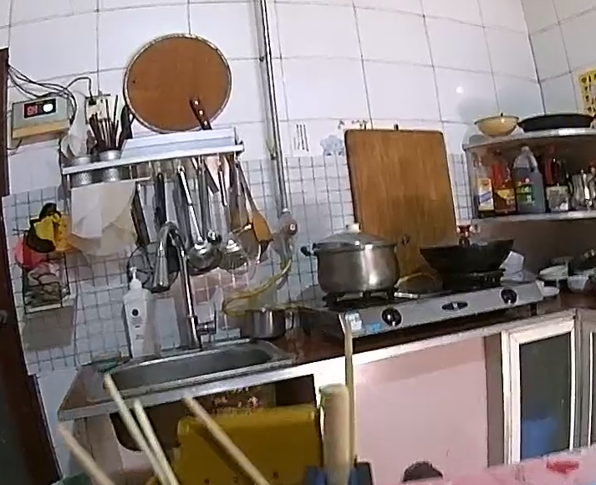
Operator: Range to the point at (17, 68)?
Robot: Somewhere near 1552 millimetres.
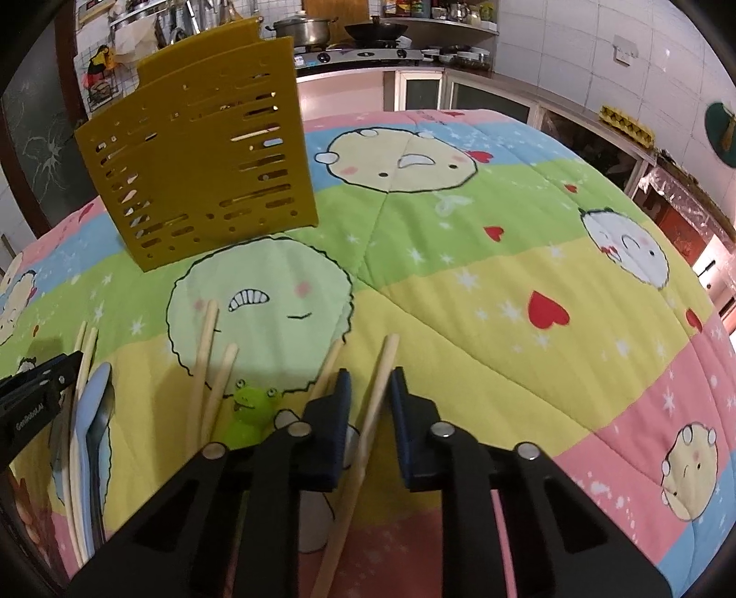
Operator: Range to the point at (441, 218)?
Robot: Somewhere near 183 millimetres.
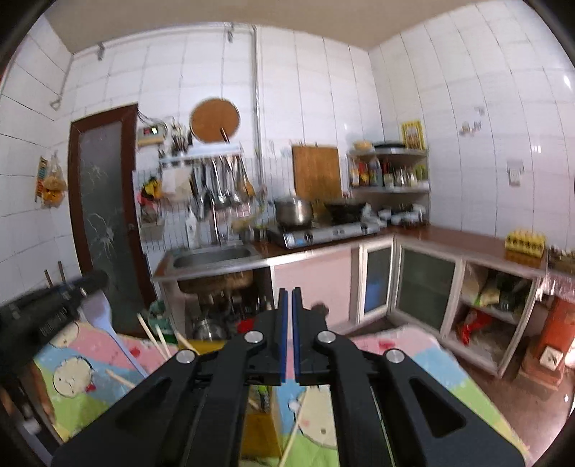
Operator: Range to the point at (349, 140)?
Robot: Somewhere near 1861 millimetres.
